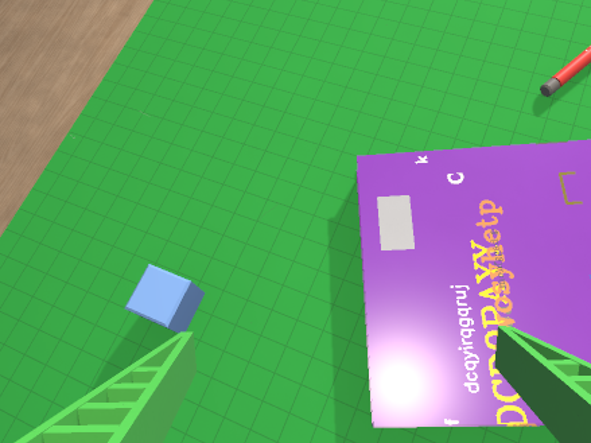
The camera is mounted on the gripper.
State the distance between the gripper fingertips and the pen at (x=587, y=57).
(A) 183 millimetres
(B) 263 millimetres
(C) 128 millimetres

(B)

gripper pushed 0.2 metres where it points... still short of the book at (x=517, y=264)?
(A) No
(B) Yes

(A)

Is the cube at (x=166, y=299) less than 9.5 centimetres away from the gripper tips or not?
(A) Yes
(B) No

(B)

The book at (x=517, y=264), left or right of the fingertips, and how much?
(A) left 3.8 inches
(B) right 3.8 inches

(B)

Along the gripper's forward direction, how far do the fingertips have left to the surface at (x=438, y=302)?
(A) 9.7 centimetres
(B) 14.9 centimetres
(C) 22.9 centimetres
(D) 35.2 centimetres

(A)

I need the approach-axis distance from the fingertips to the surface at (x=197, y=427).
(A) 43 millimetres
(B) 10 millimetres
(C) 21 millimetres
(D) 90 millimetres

(D)

